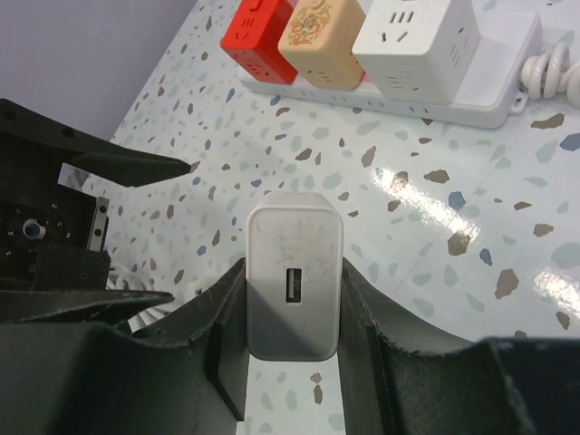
> From this vantage point, how far off is the plug seen at (295, 272)?
A. 199 mm B. 118 mm C. 569 mm D. 337 mm
B. 118 mm
> Which sits further from the lens, the spot at pixel (562, 57) or the spot at pixel (247, 200)?
A. the spot at pixel (562, 57) B. the spot at pixel (247, 200)
B. the spot at pixel (247, 200)
> From where this photo was taken, how far away is the long strip seen at (480, 99)?
A. 246 mm B. 170 mm C. 516 mm D. 356 mm
A. 246 mm
> Which one is closer to the lens, the spot at pixel (302, 171) or the spot at pixel (174, 119), in this image?
A. the spot at pixel (302, 171) B. the spot at pixel (174, 119)
A. the spot at pixel (302, 171)
> Is the spot at pixel (62, 285) at less than 500 mm from the camera?
A. No B. Yes
B. Yes
